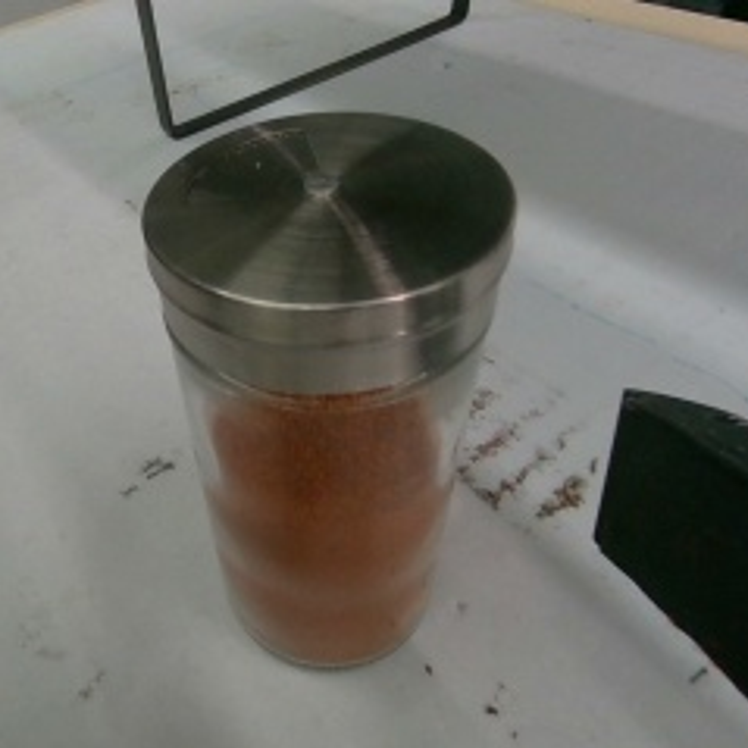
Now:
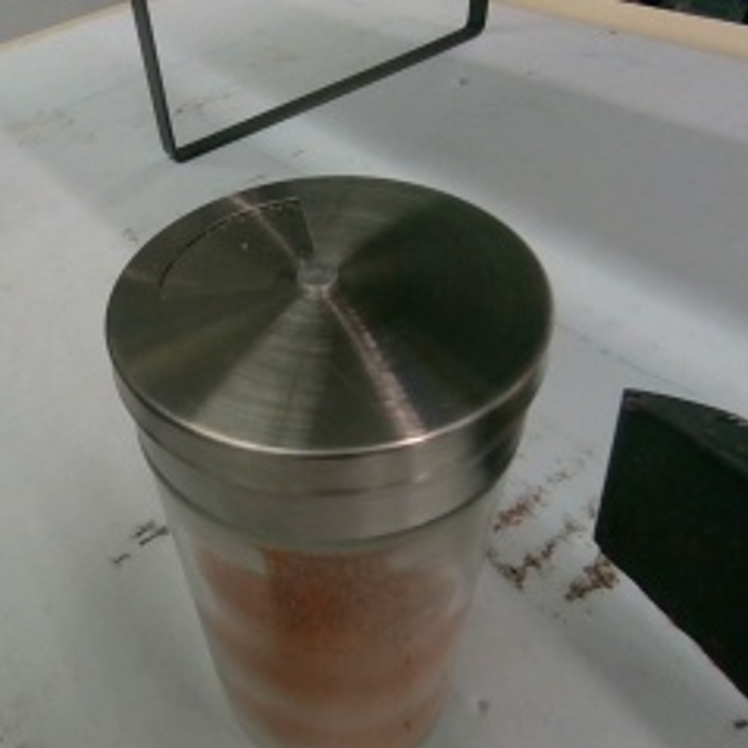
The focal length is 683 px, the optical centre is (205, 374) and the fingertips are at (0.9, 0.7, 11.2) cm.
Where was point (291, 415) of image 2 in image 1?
[300, 281]
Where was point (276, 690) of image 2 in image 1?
[281, 568]
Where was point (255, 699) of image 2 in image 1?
[260, 583]
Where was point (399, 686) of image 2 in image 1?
[389, 562]
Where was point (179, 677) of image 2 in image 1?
[189, 589]
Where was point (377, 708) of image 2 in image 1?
[370, 585]
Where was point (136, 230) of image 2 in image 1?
[135, 200]
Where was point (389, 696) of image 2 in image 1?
[381, 572]
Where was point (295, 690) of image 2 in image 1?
[299, 565]
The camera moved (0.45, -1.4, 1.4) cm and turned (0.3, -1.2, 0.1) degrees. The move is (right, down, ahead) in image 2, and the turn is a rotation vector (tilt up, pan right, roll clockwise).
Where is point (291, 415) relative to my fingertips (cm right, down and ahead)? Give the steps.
Same point in image 1: (300, 281)
Lens distortion: small
Without the rotation = (300, 281) rotated by (-0.3, 1.2, -0.1) degrees = (314, 284)
Parallax in y = 284 - 415 = -131 px
Pixels from centre = 284 - 374 = -90 px
Depth = (focal length * move down - pixels from centre * move ahead) / parallax = (683 * (-1.4) - (-90) * 1.4) / (-131) = (-956.2 - (-126)) / (-131) = -830.2 / (-131) = 6.3 cm
Right of the camera = (x - centre x) * depth / focal length = (291 - 205) * 6.3 / 683 = 0.8 cm
Down from the camera = (y - centre y) * depth / focal length = (415 - 374) * 6.3 / 683 = 0.4 cm
From the fingertips = (right, down, depth) - fingertips = (0.8, 0.4, 6.3) - (0.9, 0.7, 11.2) = (-0.1, -0.3, -4.9) cm
Would the fingertips close on that exact spot? maybe
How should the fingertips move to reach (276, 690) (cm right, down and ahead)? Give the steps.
Same point in image 1: (281, 568)
Lens distortion: small
Without the rotation = (281, 568) rotated by (-0.3, 1.2, -0.1) degrees = (296, 572)
Parallax in y = 572 - 690 = -118 px
Pixels from centre = 572 - 374 = 198 px
Depth = (focal length * move down - pixels from centre * move ahead) / parallax = (683 * (-1.4) - 198 * 1.4) / (-118) = (-956.2 - 277.2) / (-118) = -1233.4 / (-118) = 10.5 cm
Right of the camera = (x - centre x) * depth / focal length = (276 - 205) * 10.5 / 683 = 1.1 cm
Down from the camera = (y - centre y) * depth / focal length = (690 - 374) * 10.5 / 683 = 4.9 cm
From the fingertips = (right, down, depth) - fingertips = (1.1, 4.9, 10.5) - (0.9, 0.7, 11.2) = (0.2, 4.2, -0.7) cm
Would the fingertips close on that exact spot? no
